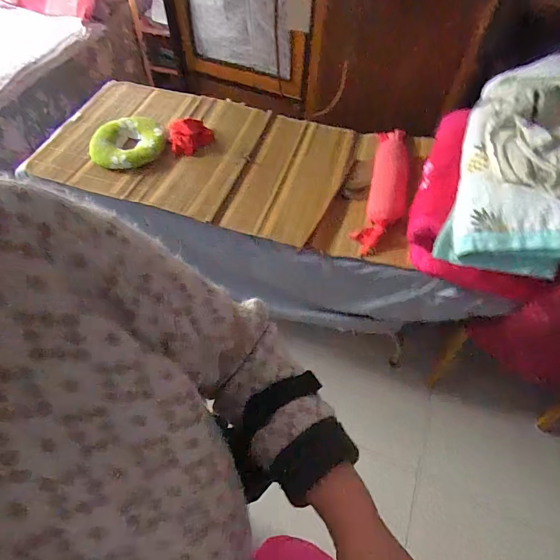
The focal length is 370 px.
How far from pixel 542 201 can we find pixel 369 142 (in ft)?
2.07

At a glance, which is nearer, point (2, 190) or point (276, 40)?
point (2, 190)

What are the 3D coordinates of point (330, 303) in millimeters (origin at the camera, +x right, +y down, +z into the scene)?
(164, 78, 1215)

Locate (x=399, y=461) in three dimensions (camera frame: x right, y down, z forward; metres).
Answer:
(0.460, 0.702, 1.438)

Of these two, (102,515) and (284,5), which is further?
(284,5)

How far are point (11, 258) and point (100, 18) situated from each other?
1992 mm

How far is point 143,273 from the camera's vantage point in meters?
0.23

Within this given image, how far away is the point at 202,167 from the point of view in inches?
48.08

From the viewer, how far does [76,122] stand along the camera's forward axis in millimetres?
1298

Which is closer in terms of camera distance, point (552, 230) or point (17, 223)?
point (17, 223)

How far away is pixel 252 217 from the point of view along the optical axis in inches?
54.54

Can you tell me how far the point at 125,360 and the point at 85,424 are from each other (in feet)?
0.11

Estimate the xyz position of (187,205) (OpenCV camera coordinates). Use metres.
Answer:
(-0.274, -0.221, 1.106)

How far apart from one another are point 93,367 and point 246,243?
93.0cm

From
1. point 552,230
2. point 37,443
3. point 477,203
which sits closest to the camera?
point 37,443

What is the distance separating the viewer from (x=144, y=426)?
0.21 metres

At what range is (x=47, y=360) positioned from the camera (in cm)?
17.1

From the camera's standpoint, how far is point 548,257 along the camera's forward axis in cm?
75.5

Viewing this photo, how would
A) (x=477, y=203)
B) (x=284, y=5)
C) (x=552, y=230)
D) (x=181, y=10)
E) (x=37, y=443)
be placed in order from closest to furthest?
(x=37, y=443) < (x=552, y=230) < (x=477, y=203) < (x=284, y=5) < (x=181, y=10)

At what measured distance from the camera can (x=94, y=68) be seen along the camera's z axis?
5.363 feet

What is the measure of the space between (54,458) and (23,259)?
0.09 metres

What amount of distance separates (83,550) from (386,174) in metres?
1.21

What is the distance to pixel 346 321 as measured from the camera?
130.8 cm
